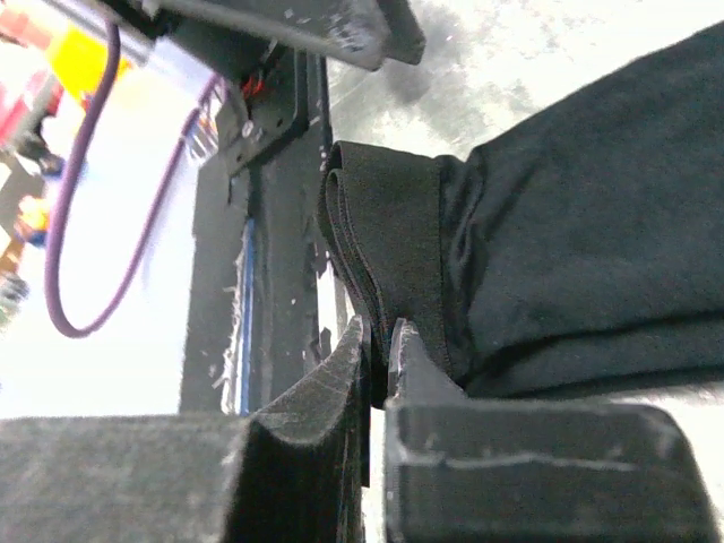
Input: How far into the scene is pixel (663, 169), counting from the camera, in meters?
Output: It's 0.127 m away.
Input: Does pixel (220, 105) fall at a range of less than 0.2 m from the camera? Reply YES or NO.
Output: NO
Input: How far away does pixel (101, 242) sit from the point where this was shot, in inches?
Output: 19.5 in.
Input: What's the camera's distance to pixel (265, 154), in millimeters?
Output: Looks like 309 mm.
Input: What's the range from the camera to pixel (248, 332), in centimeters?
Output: About 26.0 cm from the camera.
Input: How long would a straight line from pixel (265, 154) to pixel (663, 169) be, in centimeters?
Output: They're about 23.5 cm apart.
